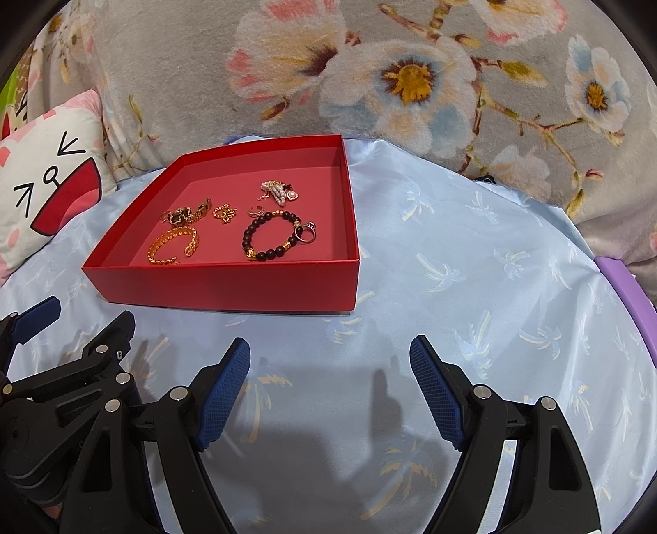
more distant: the gold-and-black watch at pixel (x=187, y=216) or the shallow red box at pixel (x=230, y=286): the gold-and-black watch
depth order the grey floral blanket at pixel (x=411, y=74) vs pixel (x=143, y=369) - farther: the grey floral blanket at pixel (x=411, y=74)
the grey floral blanket at pixel (x=411, y=74) / the shallow red box at pixel (x=230, y=286) distance: 31.9 centimetres
more remote of pixel (x=433, y=268) and pixel (x=476, y=345): pixel (x=433, y=268)
pixel (x=374, y=124) distance from viewpoint: 30.8 centimetres
range the gold-and-black watch at pixel (x=187, y=216) to pixel (x=433, y=268): 26.4 centimetres
distance between pixel (x=476, y=345) and pixel (x=374, y=124): 30.6 centimetres
pixel (x=274, y=386) distance to camera: 14.2 centimetres
